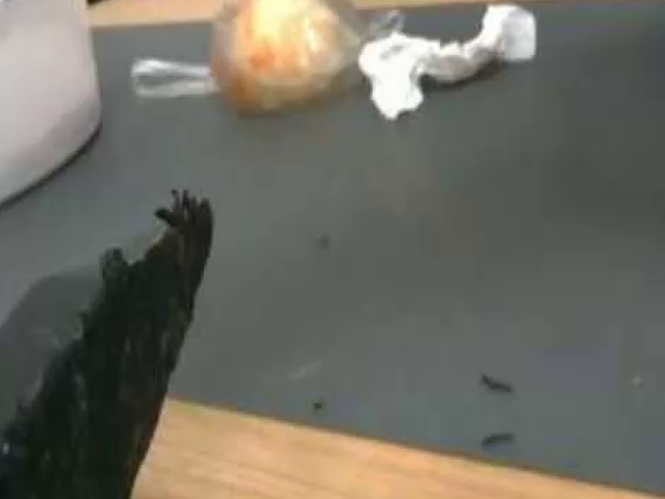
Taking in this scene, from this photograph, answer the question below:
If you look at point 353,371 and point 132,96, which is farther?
point 132,96

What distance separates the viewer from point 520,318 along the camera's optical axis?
253 millimetres

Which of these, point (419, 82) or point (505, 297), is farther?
point (419, 82)

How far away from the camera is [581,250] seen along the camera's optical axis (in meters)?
0.27

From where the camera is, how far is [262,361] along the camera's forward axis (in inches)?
10.84

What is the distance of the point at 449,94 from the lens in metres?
0.42

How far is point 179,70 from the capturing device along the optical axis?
1.710 feet

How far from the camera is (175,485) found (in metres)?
0.24

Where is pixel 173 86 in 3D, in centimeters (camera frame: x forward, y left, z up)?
(52.0, 11.3, 9.0)

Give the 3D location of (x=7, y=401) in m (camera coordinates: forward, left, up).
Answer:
(0.079, 0.034, -0.012)

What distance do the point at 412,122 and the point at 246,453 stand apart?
0.20 m

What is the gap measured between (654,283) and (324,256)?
145mm

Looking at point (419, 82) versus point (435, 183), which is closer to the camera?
point (435, 183)

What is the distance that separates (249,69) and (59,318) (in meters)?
0.38

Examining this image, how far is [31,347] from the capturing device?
86mm

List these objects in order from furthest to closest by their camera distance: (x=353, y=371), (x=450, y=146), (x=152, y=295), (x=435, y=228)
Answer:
(x=450, y=146) → (x=435, y=228) → (x=353, y=371) → (x=152, y=295)

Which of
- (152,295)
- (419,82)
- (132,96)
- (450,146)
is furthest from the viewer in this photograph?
(132,96)

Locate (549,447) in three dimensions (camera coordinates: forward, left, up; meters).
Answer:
(0.207, -0.068, -0.047)

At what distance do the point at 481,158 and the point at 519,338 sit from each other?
0.395 feet

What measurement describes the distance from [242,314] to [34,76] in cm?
22.3

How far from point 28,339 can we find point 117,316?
1.1 centimetres

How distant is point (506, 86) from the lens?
1.343ft

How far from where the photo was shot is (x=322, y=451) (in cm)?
23.4
